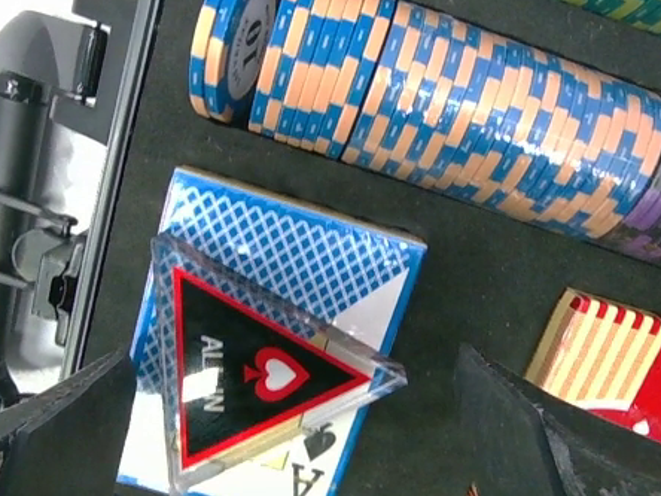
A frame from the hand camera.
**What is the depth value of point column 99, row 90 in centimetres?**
About 14.8 centimetres.

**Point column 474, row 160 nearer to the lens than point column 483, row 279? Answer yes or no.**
Yes.

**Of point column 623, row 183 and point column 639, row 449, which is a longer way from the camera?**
Point column 623, row 183.

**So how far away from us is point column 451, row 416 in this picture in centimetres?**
About 16.7 centimetres.

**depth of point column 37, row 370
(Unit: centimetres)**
About 21.4 centimetres.

